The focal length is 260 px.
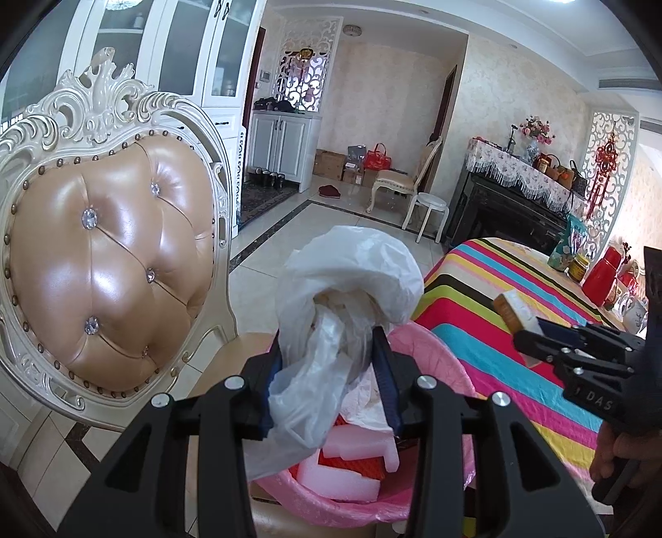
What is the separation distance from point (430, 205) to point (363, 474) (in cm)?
247.8

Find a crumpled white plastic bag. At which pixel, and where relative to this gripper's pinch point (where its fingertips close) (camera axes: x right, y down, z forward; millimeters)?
[352, 273], offset (9, -34, -33)

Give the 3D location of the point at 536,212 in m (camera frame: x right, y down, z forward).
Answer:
(2.150, -0.628, 1.961)

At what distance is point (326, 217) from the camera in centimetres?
258.2

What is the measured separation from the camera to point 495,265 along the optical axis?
1.985 ft

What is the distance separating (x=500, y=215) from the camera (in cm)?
212.9

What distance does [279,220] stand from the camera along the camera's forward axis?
2.32 m

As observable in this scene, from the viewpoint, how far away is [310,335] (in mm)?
98

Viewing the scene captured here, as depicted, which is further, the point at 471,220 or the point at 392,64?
the point at 392,64

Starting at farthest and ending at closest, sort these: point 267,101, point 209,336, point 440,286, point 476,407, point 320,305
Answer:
point 267,101, point 209,336, point 440,286, point 320,305, point 476,407

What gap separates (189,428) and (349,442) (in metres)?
0.22

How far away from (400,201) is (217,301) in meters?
3.32

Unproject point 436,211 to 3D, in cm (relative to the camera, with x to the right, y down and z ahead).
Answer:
(111.2, -63.6, 246.4)

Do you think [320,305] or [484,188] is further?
[484,188]

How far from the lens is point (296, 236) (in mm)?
2133

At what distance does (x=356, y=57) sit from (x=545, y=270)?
4.10 m

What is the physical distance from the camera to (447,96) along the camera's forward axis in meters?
2.73

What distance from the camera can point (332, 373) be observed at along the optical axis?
0.320ft
